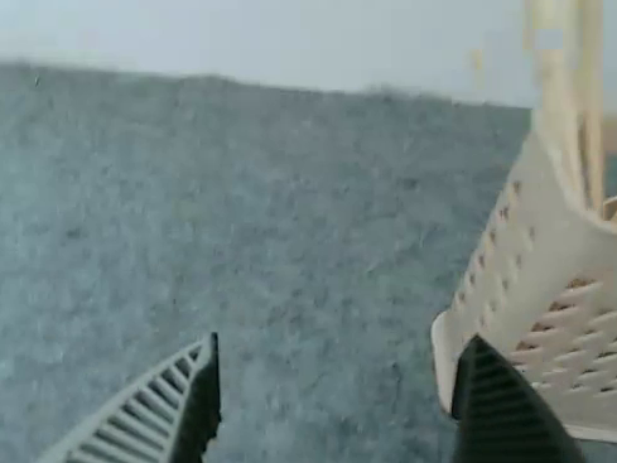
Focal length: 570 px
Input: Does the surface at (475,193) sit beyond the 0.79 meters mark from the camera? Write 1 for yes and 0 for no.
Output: 0
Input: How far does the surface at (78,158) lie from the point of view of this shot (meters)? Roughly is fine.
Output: around 0.42 meters
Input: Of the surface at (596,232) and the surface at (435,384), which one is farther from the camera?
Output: the surface at (435,384)
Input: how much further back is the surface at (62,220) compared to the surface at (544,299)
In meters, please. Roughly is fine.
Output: around 0.15 meters
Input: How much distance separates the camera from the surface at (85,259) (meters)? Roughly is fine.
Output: around 0.35 meters
